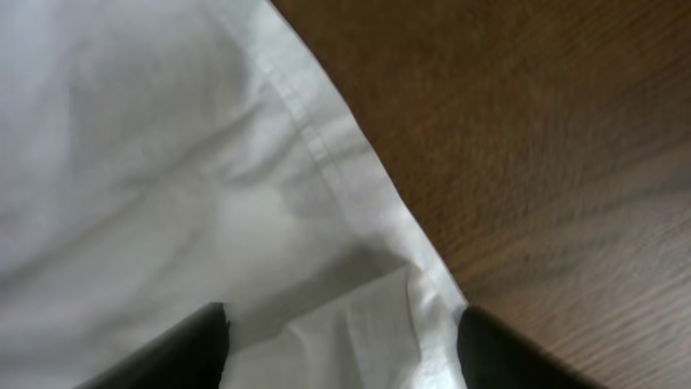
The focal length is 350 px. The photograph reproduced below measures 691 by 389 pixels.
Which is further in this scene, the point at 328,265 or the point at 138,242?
the point at 138,242

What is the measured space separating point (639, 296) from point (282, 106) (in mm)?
140

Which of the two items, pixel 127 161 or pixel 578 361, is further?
pixel 127 161

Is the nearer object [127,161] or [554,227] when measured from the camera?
[554,227]

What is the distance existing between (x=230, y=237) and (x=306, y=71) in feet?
0.24

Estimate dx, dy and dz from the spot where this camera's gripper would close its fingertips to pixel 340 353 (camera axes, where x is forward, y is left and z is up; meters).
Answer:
(0.038, 0.000, -0.026)

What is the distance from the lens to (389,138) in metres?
0.13

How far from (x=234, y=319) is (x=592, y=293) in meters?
0.13

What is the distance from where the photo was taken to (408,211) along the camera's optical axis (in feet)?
0.42

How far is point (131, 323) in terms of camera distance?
6.18 inches

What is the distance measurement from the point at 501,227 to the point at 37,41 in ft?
0.75

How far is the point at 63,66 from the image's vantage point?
0.549ft

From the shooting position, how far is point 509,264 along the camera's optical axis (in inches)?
4.72

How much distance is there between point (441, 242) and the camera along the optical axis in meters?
0.12

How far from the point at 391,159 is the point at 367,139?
0.038 feet

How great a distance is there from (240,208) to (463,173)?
88 mm

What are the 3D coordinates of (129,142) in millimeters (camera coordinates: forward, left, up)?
(158, 97, 23)

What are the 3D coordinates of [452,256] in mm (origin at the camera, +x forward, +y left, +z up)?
(124, -39, -23)

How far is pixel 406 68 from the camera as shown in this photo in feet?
0.42

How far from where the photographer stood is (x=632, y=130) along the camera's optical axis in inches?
4.38

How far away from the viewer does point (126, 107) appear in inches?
6.22

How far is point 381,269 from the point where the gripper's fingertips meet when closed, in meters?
0.04

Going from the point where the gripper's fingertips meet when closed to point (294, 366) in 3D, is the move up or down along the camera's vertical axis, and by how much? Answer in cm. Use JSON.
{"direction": "down", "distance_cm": 3.4}

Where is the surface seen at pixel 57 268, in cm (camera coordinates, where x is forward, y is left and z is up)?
(16.7, 13.7, -3.6)

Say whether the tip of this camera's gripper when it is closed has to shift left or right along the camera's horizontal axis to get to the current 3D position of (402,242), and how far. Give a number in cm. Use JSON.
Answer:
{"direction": "right", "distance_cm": 2.2}
